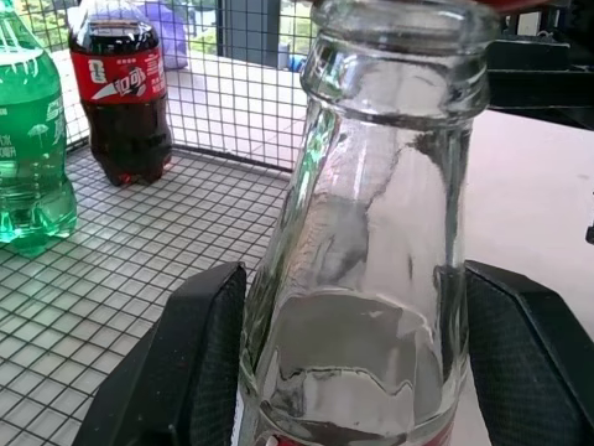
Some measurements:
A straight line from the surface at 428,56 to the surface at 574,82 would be 77 mm long.
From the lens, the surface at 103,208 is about 354 mm away.
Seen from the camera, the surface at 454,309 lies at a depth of 88 mm.
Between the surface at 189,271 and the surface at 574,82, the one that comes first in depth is the surface at 574,82.
